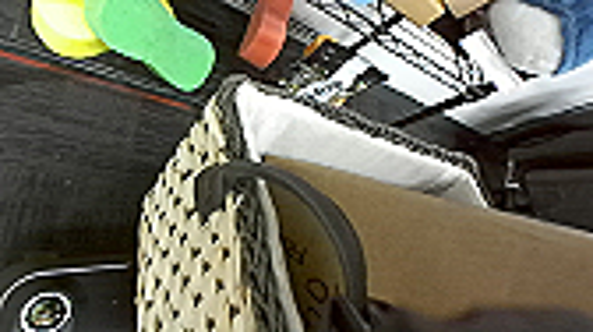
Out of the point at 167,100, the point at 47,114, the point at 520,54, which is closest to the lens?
the point at 520,54

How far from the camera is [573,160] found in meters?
1.238

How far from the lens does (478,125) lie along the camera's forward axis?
5.298 feet

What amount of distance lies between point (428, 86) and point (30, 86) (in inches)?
54.63

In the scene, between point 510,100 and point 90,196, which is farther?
point 510,100

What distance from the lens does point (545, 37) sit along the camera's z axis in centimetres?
47.9

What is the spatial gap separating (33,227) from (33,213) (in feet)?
0.091

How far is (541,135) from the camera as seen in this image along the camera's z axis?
4.382ft

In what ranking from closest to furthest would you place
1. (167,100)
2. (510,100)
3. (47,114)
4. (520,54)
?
(520,54)
(47,114)
(167,100)
(510,100)

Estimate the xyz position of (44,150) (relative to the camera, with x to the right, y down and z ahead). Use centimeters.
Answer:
(-51.5, -5.1, 65.2)

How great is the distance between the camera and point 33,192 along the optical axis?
0.627m

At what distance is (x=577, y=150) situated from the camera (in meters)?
1.219

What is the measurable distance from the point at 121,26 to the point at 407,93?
4.260ft

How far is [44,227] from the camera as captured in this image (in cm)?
62.5

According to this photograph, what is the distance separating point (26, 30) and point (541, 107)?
5.817 feet

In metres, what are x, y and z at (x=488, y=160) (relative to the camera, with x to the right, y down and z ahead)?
(1.045, -0.074, 1.677)

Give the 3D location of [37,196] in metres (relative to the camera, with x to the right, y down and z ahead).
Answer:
(-0.511, 0.043, 0.629)

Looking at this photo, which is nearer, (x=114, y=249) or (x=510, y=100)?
(x=114, y=249)

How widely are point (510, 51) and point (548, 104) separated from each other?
3.492 feet

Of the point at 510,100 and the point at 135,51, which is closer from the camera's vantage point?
the point at 135,51

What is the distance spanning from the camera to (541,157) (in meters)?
1.310

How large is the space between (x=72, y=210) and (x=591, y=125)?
169.8cm

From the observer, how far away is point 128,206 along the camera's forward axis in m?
0.724
